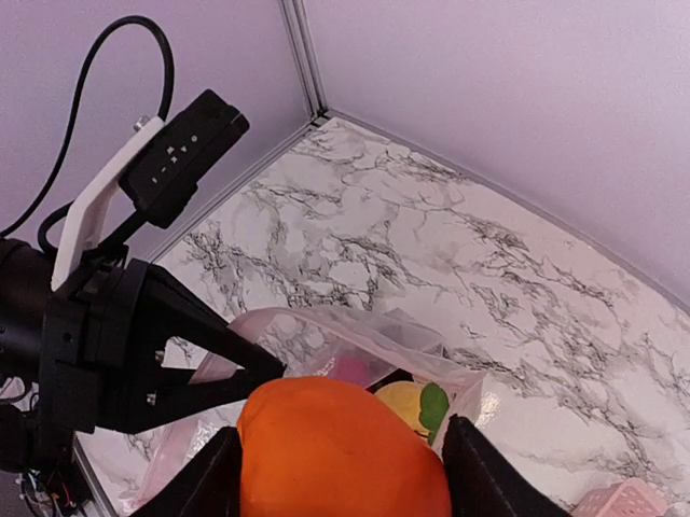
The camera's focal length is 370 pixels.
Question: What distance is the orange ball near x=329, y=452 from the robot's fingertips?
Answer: Looks like 0.014 meters.

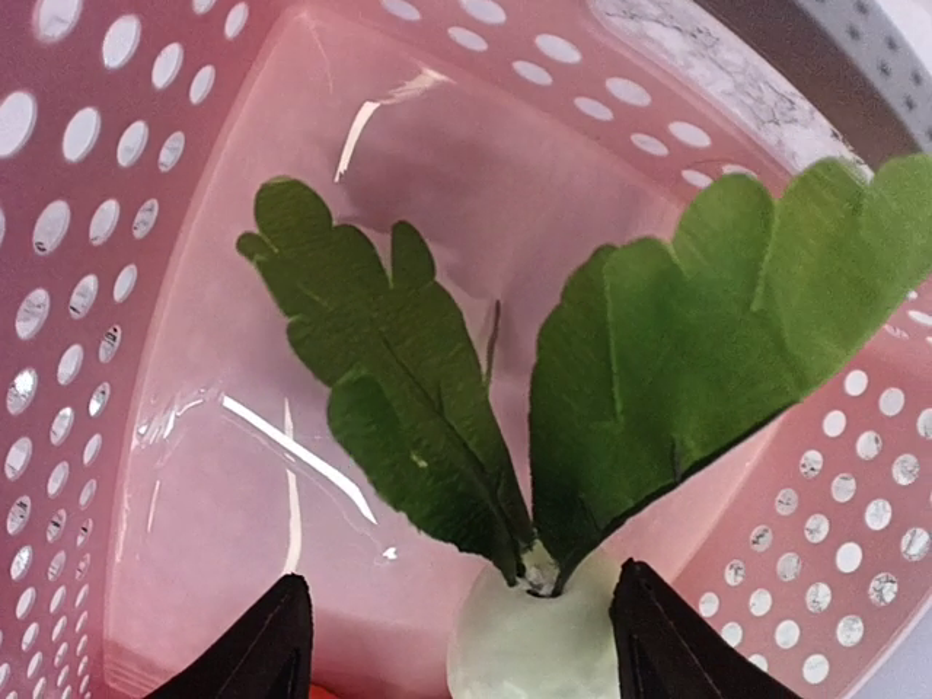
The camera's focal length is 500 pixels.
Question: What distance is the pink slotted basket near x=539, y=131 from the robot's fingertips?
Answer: Looks like 0.106 meters.

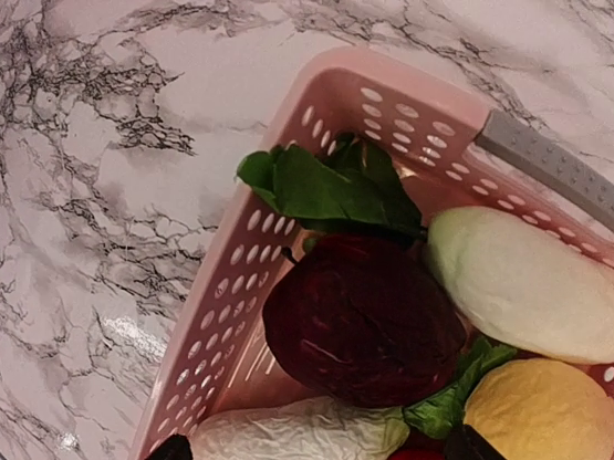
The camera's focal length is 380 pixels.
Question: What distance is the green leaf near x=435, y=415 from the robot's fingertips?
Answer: Looks like 0.103 meters.

